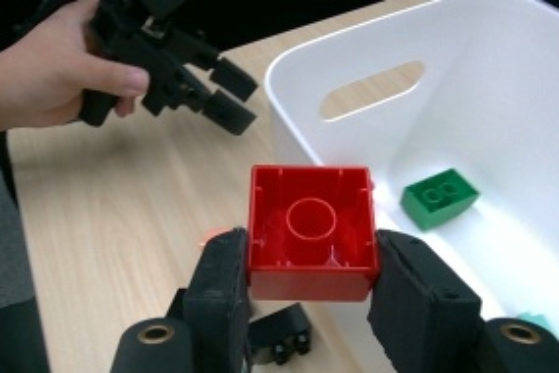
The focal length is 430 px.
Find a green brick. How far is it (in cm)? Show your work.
Location: (442, 197)
Edge pixels: (409, 213), (469, 183)
Apparent size = √((469 - 409)² + (213 - 183)²) = 67 px
Actual size ≈ 5.1 cm
Distance from the camera = focal length · actual size / apparent size = 430 · 5.1 / 67 = 32.7 cm
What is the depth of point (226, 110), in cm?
33.5
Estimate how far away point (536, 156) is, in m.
0.289
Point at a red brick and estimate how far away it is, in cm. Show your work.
Location: (310, 234)
Edge pixels: (313, 165), (313, 299)
Apparent size = 299 - 165 = 134 px
Actual size ≈ 3.6 cm
Distance from the camera = focal length · actual size / apparent size = 430 · 3.6 / 134 = 11.6 cm
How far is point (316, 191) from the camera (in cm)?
12.3
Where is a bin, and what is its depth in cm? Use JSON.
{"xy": [548, 138], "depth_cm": 27.7}
